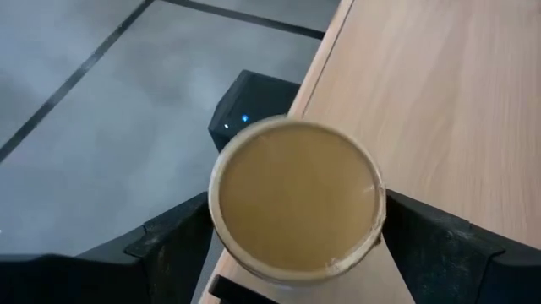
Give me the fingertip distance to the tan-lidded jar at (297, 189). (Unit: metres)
0.015

